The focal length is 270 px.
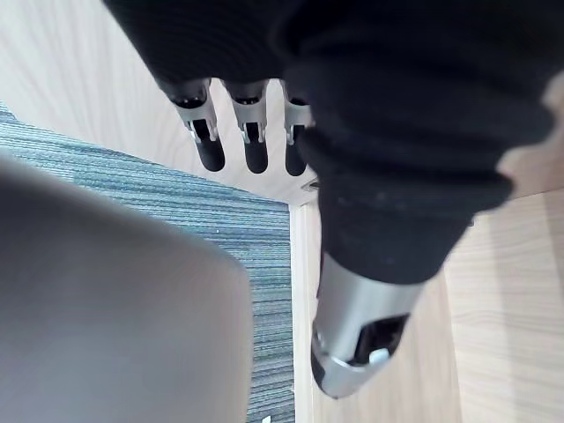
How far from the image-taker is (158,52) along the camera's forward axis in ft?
0.201

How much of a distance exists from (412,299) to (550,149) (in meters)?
0.372

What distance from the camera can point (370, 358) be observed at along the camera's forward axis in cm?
6.2

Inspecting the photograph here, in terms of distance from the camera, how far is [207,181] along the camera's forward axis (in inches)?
19.08

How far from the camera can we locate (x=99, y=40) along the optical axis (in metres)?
0.194

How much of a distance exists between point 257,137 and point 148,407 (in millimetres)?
148

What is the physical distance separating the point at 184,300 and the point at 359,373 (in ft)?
0.160

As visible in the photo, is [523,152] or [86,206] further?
[523,152]

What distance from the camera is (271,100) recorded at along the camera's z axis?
0.756 feet

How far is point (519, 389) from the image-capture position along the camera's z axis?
18.06 inches

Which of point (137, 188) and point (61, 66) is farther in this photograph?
point (137, 188)

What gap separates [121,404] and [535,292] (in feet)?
1.956

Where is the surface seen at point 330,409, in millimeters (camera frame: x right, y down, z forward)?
(68, 315, 445)

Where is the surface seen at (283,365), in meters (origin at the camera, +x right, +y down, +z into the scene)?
(-0.012, 0.265, 0.486)

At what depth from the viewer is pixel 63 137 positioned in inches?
15.75

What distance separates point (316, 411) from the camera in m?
0.436

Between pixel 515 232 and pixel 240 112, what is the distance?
54.3 centimetres

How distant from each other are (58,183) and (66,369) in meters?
0.043

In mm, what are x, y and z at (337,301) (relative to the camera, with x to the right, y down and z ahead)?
(11, 19, 60)

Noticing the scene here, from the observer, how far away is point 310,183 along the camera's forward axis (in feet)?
1.266

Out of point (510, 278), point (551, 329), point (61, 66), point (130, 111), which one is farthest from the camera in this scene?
point (510, 278)

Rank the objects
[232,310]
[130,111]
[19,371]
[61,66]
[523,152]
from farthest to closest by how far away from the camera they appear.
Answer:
[523,152] > [130,111] > [61,66] > [232,310] > [19,371]
